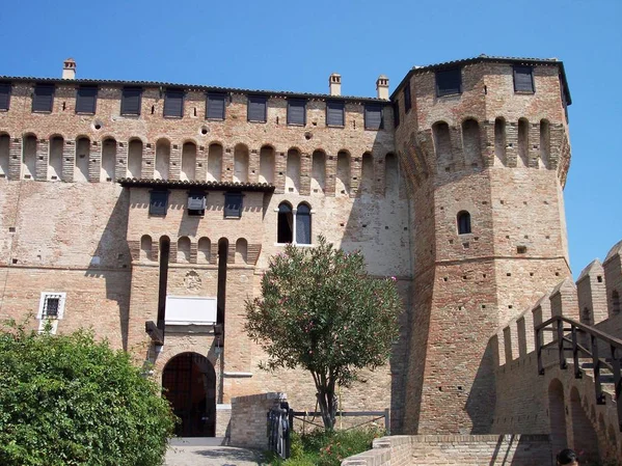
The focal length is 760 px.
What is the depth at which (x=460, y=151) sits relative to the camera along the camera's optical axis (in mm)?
27028

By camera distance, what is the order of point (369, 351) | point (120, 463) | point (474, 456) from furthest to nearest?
point (369, 351)
point (474, 456)
point (120, 463)

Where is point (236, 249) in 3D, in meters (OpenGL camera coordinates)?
(-2.71, -0.60, -27.66)

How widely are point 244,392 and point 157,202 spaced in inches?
298

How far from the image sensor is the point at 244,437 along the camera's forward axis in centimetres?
2150

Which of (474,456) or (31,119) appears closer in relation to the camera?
(474,456)

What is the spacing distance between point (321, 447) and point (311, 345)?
9.23ft

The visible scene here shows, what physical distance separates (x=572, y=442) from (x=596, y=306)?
3292 millimetres

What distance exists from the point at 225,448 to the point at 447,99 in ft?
48.2

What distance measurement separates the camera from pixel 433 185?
2750 cm

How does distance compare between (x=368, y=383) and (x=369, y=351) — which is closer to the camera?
(x=369, y=351)

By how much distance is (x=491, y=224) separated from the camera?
84.6ft

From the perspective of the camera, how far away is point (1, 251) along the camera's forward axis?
27.7m

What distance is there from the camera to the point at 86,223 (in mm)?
28287

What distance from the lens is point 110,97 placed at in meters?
29.5

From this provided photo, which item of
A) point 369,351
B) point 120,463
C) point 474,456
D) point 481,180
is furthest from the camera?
point 481,180

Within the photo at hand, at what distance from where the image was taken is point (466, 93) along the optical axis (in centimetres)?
2726

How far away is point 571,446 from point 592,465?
980 mm

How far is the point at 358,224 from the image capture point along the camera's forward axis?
97.2 feet

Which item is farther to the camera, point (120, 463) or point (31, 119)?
point (31, 119)

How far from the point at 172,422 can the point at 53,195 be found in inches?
603

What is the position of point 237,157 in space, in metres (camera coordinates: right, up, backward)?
(-2.89, 2.98, -29.91)

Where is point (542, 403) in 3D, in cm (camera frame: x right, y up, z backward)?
(552, -406, -1815)
